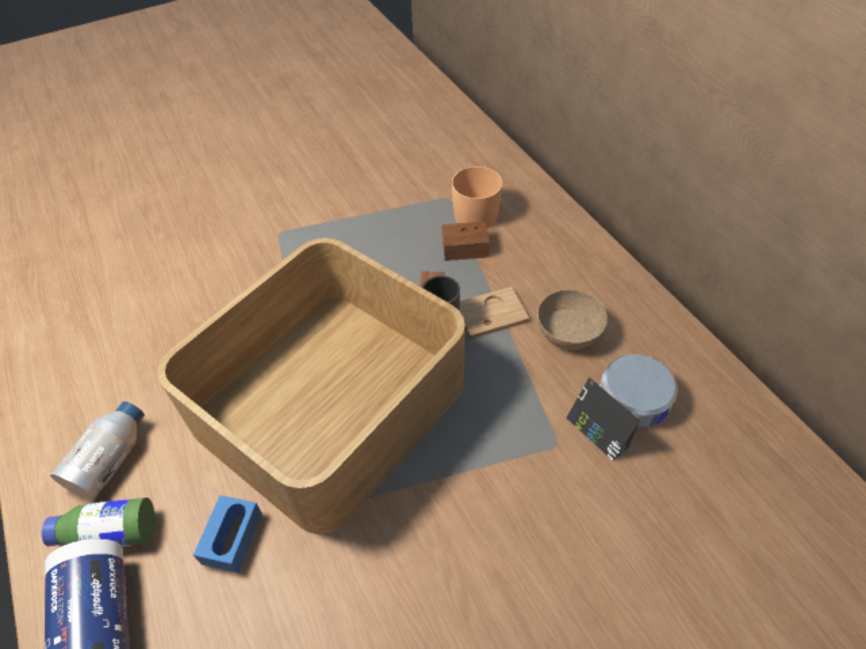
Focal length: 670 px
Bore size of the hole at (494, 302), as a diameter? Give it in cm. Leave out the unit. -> 2.6
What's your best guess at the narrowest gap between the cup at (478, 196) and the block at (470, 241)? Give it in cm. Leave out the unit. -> 1.0
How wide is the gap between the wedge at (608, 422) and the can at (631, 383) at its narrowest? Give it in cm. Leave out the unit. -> 1.4
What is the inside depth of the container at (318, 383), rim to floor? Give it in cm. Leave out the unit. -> 10.6
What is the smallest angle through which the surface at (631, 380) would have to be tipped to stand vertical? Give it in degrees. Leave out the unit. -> 90
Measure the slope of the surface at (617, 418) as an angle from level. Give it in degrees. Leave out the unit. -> 67
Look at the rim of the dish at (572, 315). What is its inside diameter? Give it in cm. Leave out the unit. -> 8.4
